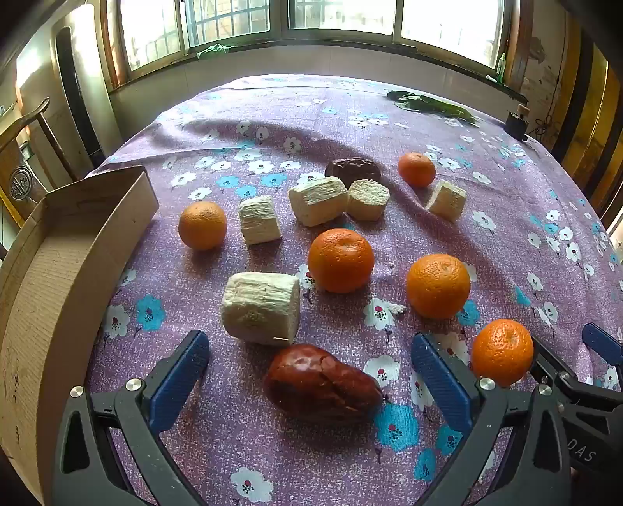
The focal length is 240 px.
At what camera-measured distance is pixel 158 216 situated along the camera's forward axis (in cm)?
17.0

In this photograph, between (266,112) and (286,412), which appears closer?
(286,412)

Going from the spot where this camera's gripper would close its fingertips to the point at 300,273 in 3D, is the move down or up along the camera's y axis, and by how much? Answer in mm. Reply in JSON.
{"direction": "up", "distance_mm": 29}

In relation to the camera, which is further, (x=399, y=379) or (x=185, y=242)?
(x=185, y=242)

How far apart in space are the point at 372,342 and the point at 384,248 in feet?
0.202

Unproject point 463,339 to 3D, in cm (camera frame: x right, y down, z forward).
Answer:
(8.5, 4.3, 10.9)

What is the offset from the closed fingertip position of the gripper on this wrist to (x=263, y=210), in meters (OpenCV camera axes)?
(-0.027, -0.064, 0.002)

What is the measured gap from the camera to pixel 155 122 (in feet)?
0.941

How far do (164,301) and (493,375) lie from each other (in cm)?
18.3

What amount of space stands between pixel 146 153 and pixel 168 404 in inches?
12.56

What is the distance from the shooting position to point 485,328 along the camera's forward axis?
0.096 meters

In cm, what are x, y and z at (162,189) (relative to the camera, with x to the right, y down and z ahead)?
(-14.5, -7.1, 19.4)

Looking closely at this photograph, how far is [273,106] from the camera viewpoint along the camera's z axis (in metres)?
0.327

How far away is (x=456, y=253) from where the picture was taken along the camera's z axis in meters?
0.144

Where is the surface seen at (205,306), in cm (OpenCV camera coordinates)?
(-5.9, 2.4, 12.4)

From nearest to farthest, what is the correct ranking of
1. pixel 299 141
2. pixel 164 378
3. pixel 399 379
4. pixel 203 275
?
pixel 164 378 → pixel 399 379 → pixel 203 275 → pixel 299 141

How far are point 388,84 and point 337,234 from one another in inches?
23.01

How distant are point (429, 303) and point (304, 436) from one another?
8.5 cm

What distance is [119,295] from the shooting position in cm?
12.1

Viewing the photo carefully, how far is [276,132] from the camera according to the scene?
22.2 centimetres

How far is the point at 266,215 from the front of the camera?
5.20 inches

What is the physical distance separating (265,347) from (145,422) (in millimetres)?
71

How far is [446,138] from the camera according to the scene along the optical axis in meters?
0.270

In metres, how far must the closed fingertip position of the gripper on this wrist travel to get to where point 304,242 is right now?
0.051

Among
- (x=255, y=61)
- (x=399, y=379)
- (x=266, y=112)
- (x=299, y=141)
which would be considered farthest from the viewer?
(x=255, y=61)

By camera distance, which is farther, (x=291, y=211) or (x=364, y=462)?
(x=291, y=211)

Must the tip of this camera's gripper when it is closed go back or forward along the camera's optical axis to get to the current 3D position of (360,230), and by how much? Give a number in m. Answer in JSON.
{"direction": "forward", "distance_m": 0.022}
